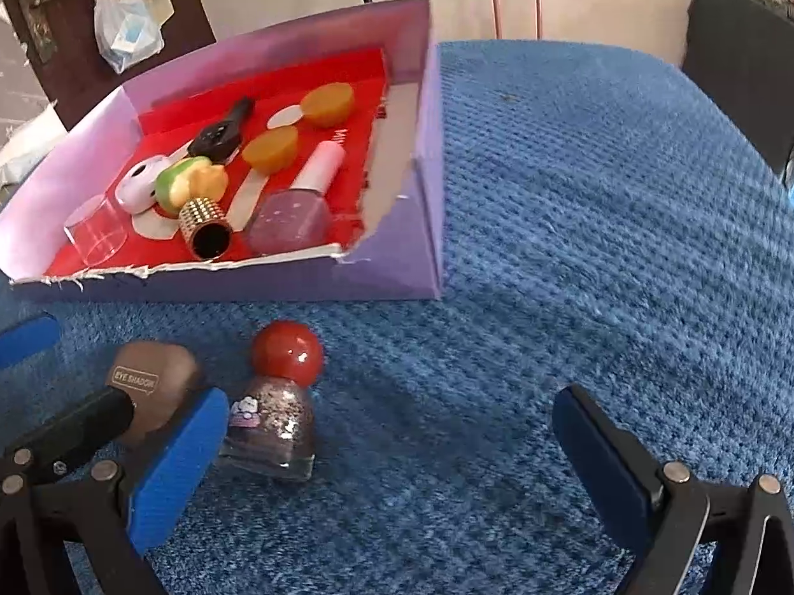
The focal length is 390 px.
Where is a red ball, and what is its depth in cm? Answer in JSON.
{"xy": [285, 350], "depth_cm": 12.3}
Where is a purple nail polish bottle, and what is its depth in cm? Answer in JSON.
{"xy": [292, 218], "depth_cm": 16.8}
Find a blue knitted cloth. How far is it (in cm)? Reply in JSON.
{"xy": [628, 250], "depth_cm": 15.0}
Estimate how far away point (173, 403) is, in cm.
12.7
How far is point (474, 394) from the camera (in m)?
0.126
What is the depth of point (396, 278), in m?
0.139
